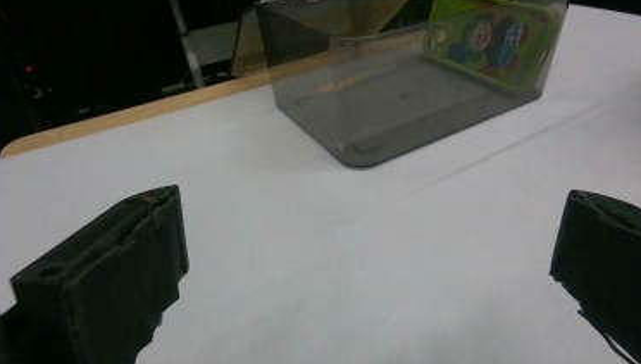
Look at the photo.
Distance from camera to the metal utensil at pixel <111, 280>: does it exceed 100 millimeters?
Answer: no metal utensil in view
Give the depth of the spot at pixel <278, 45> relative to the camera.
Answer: roughly 317 millimeters
